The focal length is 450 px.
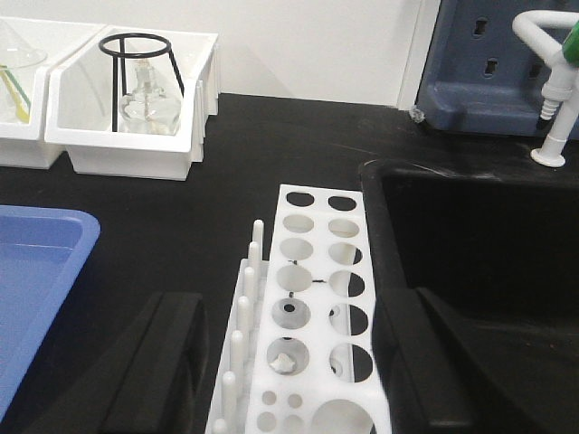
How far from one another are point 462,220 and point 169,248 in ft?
1.322

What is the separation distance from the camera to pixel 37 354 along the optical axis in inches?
13.45

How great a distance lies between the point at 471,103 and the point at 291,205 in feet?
1.437

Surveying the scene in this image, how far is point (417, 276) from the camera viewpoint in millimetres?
689

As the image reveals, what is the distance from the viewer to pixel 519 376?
0.265ft

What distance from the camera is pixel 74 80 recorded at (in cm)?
51.8

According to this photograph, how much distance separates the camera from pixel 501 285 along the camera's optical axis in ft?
2.267

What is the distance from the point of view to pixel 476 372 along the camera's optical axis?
0.080 m

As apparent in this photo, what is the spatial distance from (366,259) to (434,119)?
41.7cm

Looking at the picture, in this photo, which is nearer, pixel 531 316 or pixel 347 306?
pixel 347 306

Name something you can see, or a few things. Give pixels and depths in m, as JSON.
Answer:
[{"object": "rack", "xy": [323, 337], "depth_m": 0.253}]

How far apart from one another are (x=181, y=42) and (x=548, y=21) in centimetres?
46.6

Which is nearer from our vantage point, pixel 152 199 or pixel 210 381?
pixel 210 381

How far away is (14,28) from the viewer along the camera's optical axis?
2.080ft

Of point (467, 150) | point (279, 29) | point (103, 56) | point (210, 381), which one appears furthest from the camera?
point (279, 29)

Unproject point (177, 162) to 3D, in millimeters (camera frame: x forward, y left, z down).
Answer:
(514, 127, -47)

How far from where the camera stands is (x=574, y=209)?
60.8 cm

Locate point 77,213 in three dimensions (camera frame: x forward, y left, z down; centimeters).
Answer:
(42.4, 19.8, 1.0)
